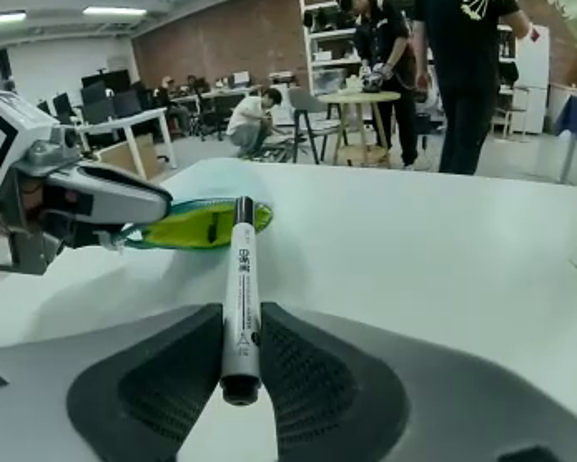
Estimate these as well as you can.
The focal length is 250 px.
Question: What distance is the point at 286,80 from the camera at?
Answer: The depth is 149.8 inches.

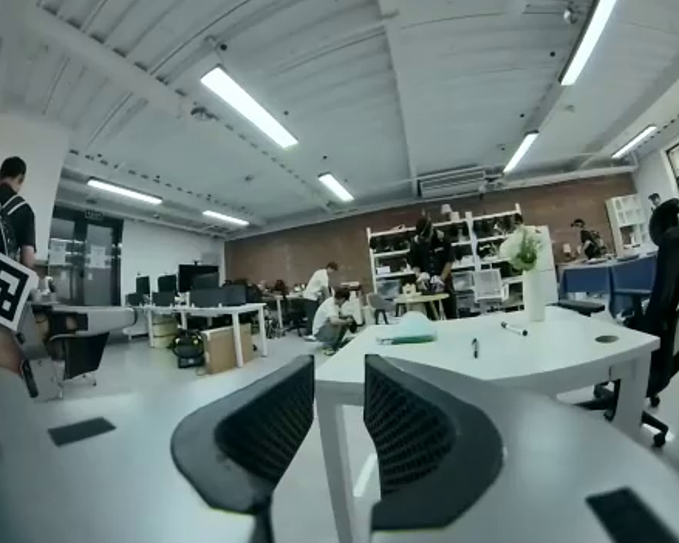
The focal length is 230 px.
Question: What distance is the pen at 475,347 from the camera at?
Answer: The depth is 22.6 inches.

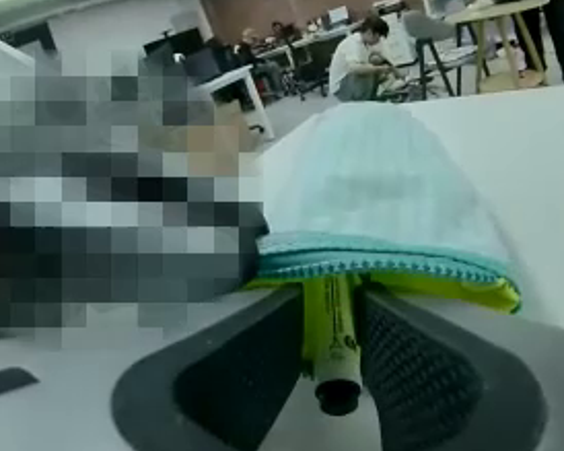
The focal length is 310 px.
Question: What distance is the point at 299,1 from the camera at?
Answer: The depth is 160.4 inches.

